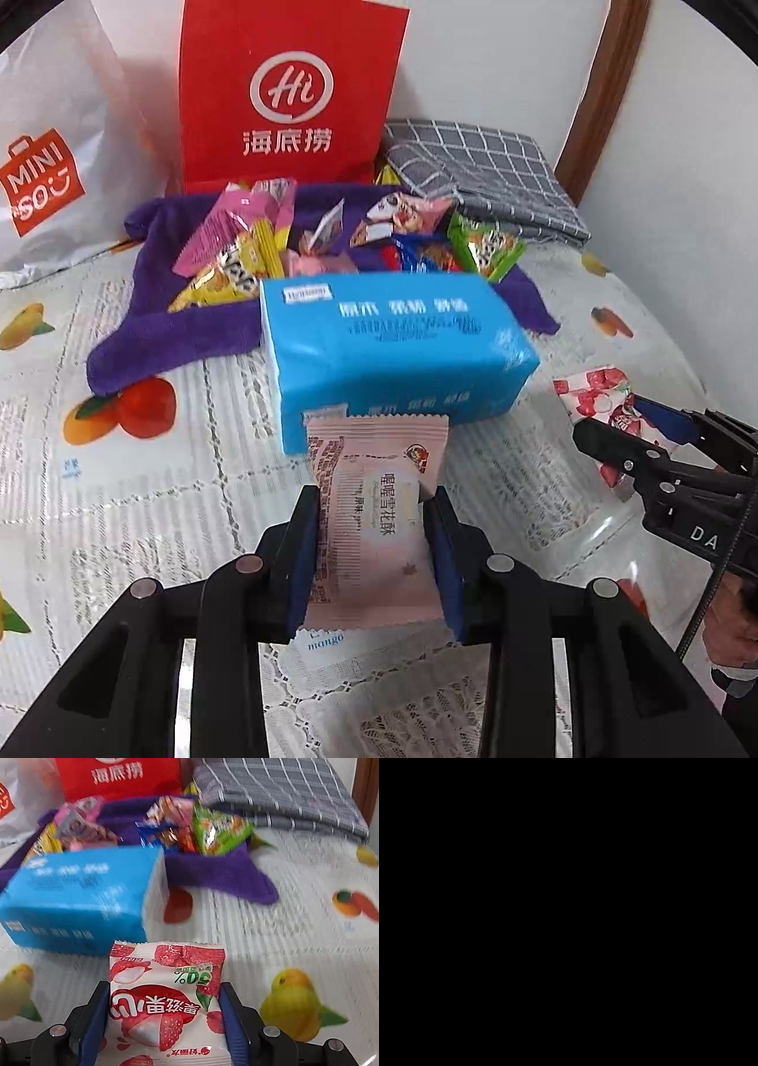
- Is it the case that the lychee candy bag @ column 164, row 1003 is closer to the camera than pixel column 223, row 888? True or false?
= True
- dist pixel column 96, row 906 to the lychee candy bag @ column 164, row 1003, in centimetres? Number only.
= 8.5
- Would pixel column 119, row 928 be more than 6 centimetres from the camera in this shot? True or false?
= True
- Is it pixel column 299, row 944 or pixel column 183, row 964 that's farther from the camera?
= pixel column 299, row 944
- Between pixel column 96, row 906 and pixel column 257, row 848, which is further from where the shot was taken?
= pixel column 257, row 848
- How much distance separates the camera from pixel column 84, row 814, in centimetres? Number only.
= 28.4
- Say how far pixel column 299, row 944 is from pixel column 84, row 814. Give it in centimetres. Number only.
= 31.6
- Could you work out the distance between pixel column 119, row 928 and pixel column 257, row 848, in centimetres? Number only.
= 22.4
